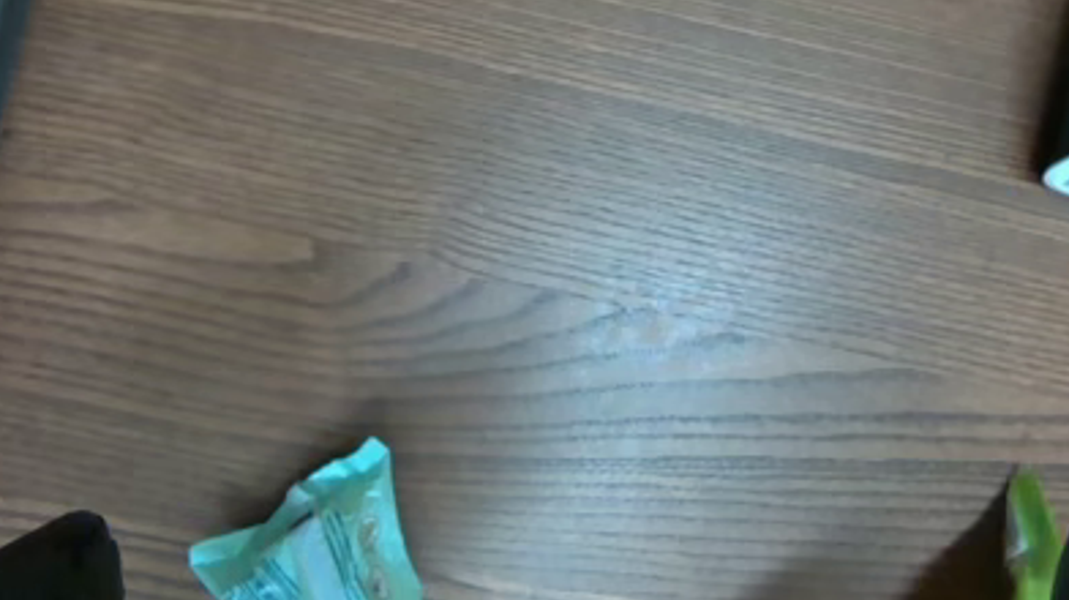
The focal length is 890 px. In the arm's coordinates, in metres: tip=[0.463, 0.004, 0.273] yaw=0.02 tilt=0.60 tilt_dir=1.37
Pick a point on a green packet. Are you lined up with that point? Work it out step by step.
Green packet: pixel (312, 576)
Spot straight below the gripper: (471, 418)
Offset right in the image ≈ -0.057 m
Offset up in the image ≈ -0.054 m
Image right, in the arm's axes = (cos(yaw), sin(yaw)) = (cos(0.02), sin(0.02)) = (1.000, 0.020)
Image up, in the arm's axes = (-sin(yaw), cos(yaw)) = (-0.020, 1.000)
Move = offset right × image right + offset up × image up = -0.057 × (1.000, 0.020) + (-0.054) × (-0.020, 1.000) = (-0.056, -0.055) m
Goal = tip + move = (0.463, 0.004) + (-0.056, -0.055) = (0.407, -0.051) m
Length of the move = √((-0.056)² + (-0.055)²) = 0.078 m
Lined up (within 0.02 m)? 0.078 ≥ 0.02, so no
